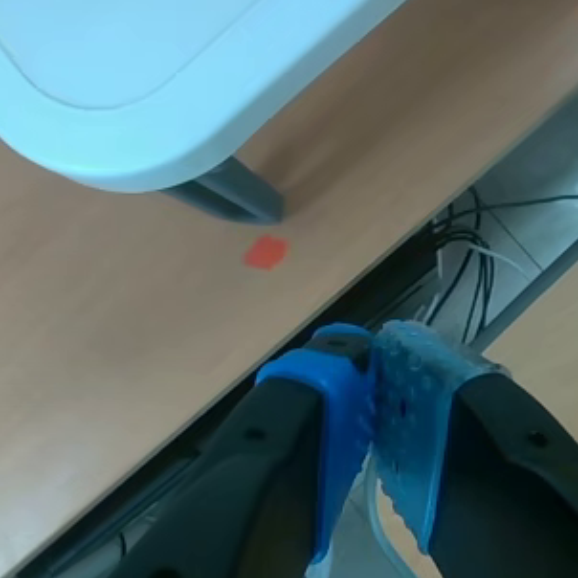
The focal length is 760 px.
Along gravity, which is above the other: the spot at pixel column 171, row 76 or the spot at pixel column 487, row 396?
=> the spot at pixel column 487, row 396
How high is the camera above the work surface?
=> 45.9 centimeters
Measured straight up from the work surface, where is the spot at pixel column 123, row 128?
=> 22.8 centimeters
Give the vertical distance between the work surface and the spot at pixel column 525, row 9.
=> 0.0 centimeters
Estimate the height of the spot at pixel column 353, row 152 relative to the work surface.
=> 0.0 centimeters
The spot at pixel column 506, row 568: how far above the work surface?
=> 36.4 centimeters
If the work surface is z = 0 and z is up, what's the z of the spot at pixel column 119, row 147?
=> 22.8 centimeters
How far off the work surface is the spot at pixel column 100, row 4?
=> 23.0 centimeters
